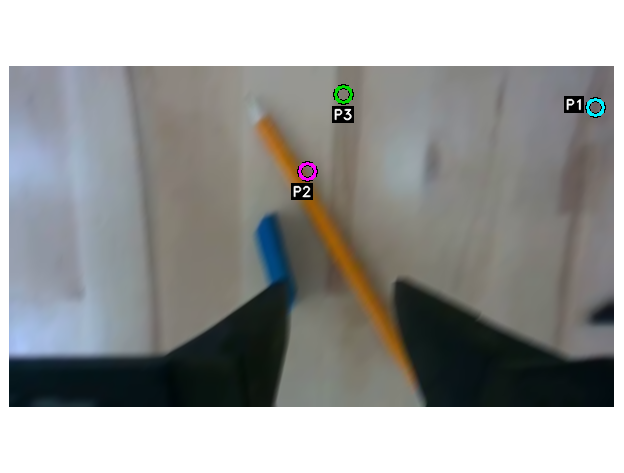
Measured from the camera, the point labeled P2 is 5.9 inches away.
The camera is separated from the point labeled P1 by 5.4 inches.
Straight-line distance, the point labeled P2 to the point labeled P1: 5.3 inches.
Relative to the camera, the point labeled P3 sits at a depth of 5.6 inches.
